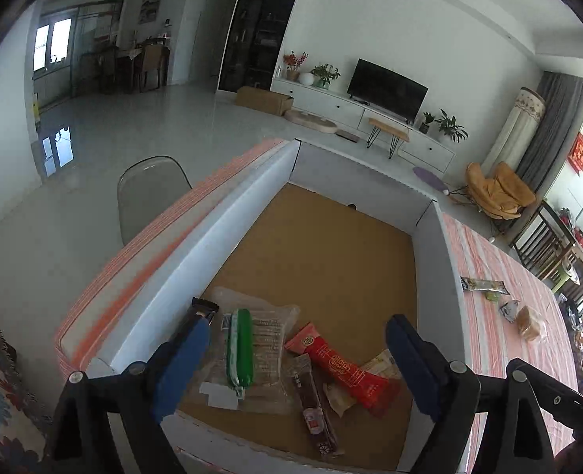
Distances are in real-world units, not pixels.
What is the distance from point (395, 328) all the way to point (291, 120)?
8.926 ft

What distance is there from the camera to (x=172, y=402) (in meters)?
0.06

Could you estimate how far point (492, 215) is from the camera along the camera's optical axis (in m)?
1.60

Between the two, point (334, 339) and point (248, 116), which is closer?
point (334, 339)

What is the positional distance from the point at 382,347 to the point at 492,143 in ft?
10.61

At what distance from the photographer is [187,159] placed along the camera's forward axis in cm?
156.2

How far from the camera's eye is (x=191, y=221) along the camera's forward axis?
0.35m

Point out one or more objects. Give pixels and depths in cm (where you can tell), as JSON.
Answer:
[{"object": "green sausage", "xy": [241, 346], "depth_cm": 20.5}, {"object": "clear packet", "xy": [270, 334]}, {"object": "pale wrapper", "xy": [380, 364], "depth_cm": 23.3}, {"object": "brown stick snack", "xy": [313, 405], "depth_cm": 19.0}, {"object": "red packet", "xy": [341, 370], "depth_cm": 20.3}, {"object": "wrapped bread", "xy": [530, 325]}]

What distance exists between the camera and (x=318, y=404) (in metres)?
0.19

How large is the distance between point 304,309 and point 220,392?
0.455ft

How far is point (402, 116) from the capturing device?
7.859 ft

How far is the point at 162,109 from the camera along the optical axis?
2.23 meters

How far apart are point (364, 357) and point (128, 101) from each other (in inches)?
149.35

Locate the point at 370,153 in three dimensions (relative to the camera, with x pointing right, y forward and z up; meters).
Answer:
(0.810, 2.314, 0.869)

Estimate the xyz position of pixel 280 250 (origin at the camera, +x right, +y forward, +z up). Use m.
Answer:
(-0.016, 0.340, -0.019)

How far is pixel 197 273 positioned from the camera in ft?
0.76

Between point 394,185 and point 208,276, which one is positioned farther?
point 394,185

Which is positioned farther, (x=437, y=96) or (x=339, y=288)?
(x=437, y=96)
